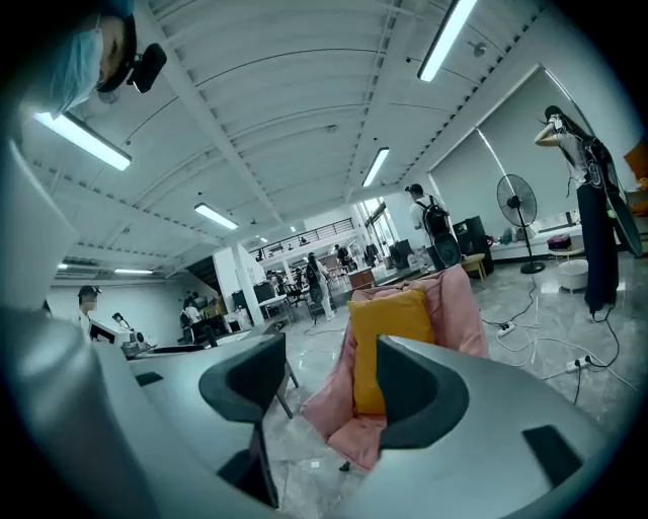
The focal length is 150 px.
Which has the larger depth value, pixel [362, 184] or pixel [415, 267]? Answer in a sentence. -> Between pixel [362, 184] and pixel [415, 267], the one lying at greater depth is pixel [415, 267].
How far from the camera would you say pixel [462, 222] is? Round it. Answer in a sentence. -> Judging by eye, pixel [462, 222] is 2.1 meters from the camera.
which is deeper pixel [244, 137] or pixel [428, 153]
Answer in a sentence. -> Between pixel [244, 137] and pixel [428, 153], the greater distance from the camera belongs to pixel [428, 153].
